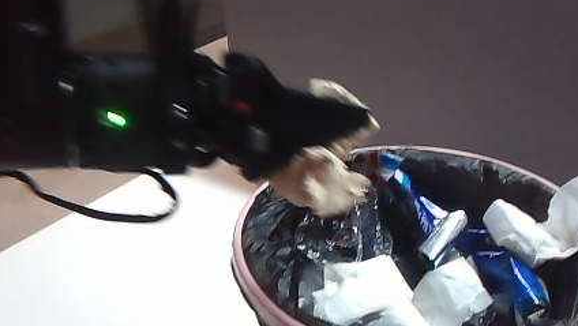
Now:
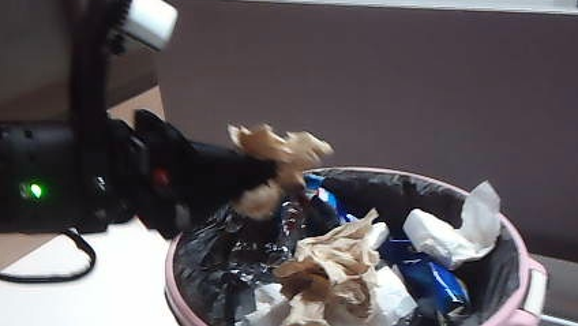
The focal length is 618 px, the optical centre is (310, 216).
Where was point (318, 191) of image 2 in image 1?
[394, 172]
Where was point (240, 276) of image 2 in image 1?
[306, 252]
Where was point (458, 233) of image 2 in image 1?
[542, 229]
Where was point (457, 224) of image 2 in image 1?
[540, 217]
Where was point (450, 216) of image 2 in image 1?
[533, 208]
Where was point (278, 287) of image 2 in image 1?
[346, 267]
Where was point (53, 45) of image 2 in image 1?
out of view
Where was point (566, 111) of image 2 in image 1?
out of view
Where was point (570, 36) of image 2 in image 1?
out of view
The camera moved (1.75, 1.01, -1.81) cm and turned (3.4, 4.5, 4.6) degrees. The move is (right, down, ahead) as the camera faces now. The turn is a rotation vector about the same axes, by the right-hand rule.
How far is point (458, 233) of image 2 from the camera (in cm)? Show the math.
In image 1: (542, 229)
Lens distortion: small
With the camera's turn undone = (542, 229) rotated by (-3.4, -4.5, -4.6) degrees = (490, 249)
Shift in x = 490 - 458 = 32 px
Pixels from centre = 490 - 310 = 180 px
Depth = (focal length × move right - pixels from centre × move ahead) / shift = (618 × 1.75 - 180 × (-1.81)) / 32 = (1081.5 - (-325.8)) / 32 = 1407.3 / 32 = 44.0 cm
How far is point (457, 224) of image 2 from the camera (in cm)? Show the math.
In image 1: (540, 217)
Lens distortion: small
With the camera's turn undone = (540, 217) rotated by (-3.4, -4.5, -4.6) degrees = (487, 237)
Shift in x = 487 - 457 = 30 px
Pixels from centre = 487 - 310 = 177 px
Depth = (focal length × move right - pixels from centre × move ahead) / shift = (618 × 1.75 - 177 × (-1.81)) / 30 = (1081.5 - (-320.37)) / 30 = 1401.87 / 30 = 46.7 cm
